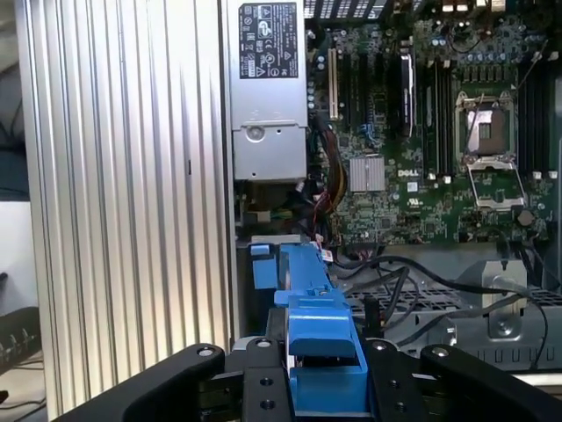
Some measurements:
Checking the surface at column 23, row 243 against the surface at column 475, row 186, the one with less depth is the surface at column 475, row 186.
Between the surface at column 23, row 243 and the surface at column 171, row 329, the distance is 12 in.
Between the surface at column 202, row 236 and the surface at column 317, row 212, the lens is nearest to the surface at column 317, row 212.
